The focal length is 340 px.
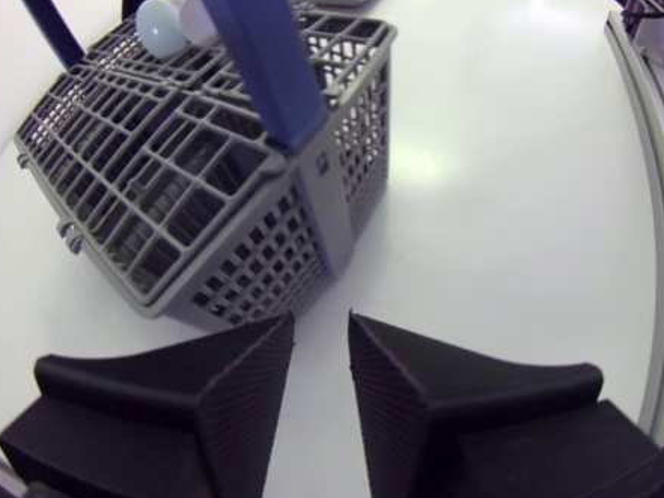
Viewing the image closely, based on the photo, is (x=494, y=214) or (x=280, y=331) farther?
(x=494, y=214)

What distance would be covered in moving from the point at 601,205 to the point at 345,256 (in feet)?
0.666

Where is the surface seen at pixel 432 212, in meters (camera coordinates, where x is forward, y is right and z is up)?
(0.218, 0.067, 0.023)

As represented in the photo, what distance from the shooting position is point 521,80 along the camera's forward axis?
0.260 m

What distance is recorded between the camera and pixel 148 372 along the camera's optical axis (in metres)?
0.047

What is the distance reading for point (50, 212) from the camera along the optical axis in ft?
0.912

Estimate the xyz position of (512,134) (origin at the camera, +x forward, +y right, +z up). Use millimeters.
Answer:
(236, 146, 90)

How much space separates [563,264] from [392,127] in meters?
0.164

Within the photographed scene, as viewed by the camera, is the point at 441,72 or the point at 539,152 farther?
the point at 441,72

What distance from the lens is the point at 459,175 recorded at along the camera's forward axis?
22.7 cm

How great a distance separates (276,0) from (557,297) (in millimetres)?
216

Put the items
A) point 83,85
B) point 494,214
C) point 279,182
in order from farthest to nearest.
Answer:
point 494,214, point 83,85, point 279,182

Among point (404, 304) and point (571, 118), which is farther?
point (571, 118)

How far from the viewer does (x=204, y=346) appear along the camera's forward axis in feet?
0.220

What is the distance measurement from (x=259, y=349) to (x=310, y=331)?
12.8cm

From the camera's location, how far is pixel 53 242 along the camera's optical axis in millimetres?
260

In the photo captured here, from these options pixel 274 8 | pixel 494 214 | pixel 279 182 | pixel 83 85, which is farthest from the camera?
pixel 494 214

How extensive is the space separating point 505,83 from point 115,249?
0.323 m

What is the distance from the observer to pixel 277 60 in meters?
0.082

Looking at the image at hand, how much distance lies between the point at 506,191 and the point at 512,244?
0.134 feet

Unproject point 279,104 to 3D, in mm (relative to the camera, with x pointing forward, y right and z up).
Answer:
(92, -15, 42)

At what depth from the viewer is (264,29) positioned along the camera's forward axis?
73 millimetres

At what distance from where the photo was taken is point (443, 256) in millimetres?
205
